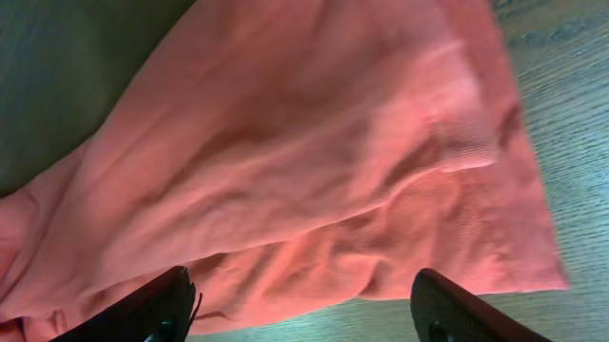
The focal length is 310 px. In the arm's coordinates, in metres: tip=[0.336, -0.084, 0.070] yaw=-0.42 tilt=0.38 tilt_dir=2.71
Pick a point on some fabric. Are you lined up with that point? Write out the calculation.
Fabric: at (303, 164)
Where the gripper would land: (356, 183)
Gap right in the image ~ -0.029 m
Gap up in the image ~ 0.006 m
Image right, in the arm's axes = (cos(yaw), sin(yaw)) = (cos(-0.42), sin(-0.42)) = (0.913, -0.408)
Image up, in the arm's axes = (-sin(yaw), cos(yaw)) = (0.408, 0.913)
Move = gap right * image right + gap up * image up = -0.029 * (0.913, -0.408) + 0.006 * (0.408, 0.913) = (-0.024, 0.017) m
Target = tip + move = (0.336, -0.084) + (-0.024, 0.017) = (0.312, -0.067) m
Distance to move = sqrt((-0.024)**2 + 0.017**2) = 0.029 m
Lined up (within 0.02 m)? 0.029 >= 0.02, so no
